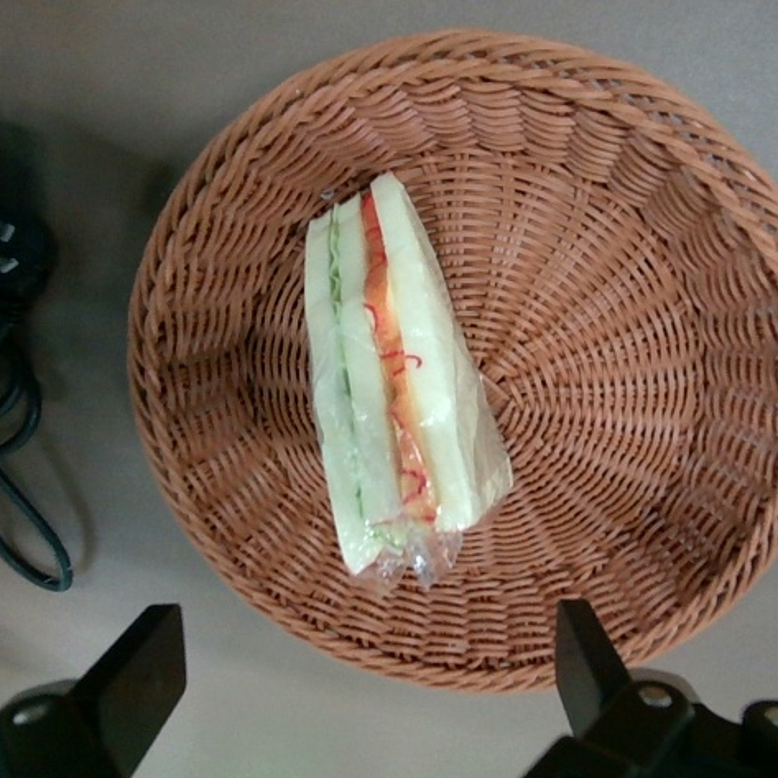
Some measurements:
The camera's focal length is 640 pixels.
wrist camera vertical offset from the tool axis to the sandwich
Up 48 mm.
Compute the lateral displacement of the sandwich from the center of the fingertips.
Left 8 mm.
Check the distance from my fingertips to the round reddish-brown wicker basket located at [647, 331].
173 mm.
Compute the distance along the gripper's forward axis from the finger tips to the sandwich.
63 mm.
